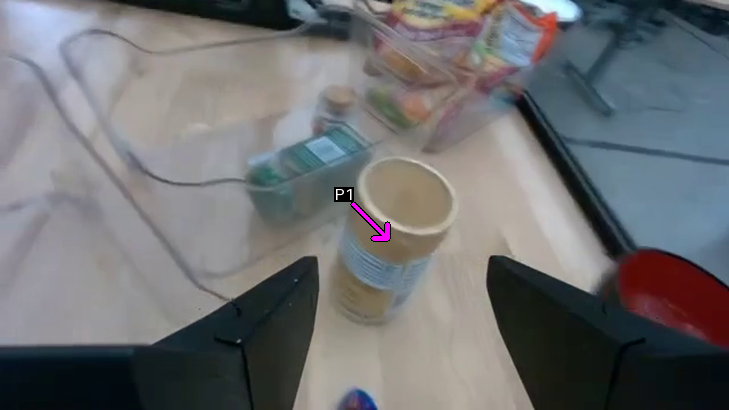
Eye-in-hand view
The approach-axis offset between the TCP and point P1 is 8.8 centimeters.
